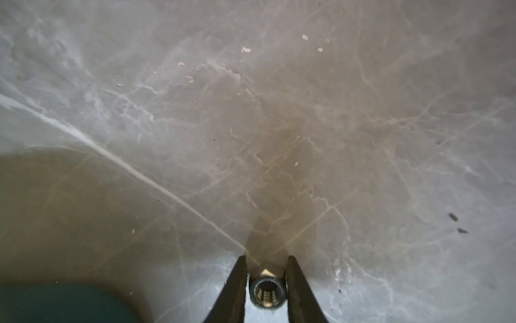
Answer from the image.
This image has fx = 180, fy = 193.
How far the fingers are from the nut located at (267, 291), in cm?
1.4 cm
